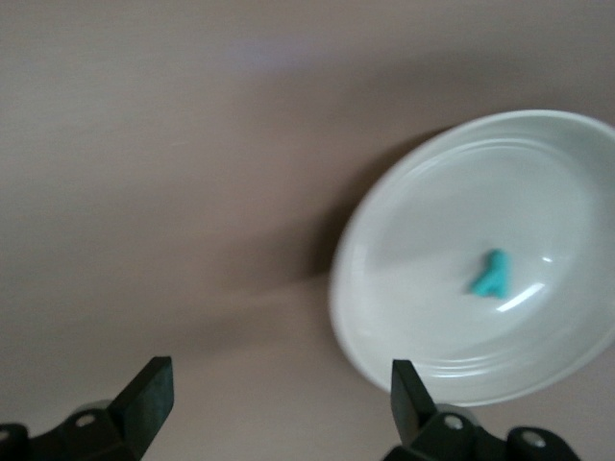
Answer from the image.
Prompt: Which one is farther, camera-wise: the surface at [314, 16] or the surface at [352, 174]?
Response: the surface at [352, 174]

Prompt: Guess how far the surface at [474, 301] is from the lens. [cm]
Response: 24.9 cm

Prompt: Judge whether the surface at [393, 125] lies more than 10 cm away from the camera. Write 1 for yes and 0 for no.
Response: 1

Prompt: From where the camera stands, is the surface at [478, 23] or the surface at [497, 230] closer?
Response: the surface at [478, 23]

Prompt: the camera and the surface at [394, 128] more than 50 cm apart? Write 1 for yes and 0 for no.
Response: 0

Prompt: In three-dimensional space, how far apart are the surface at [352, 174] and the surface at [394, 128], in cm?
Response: 3.4 cm

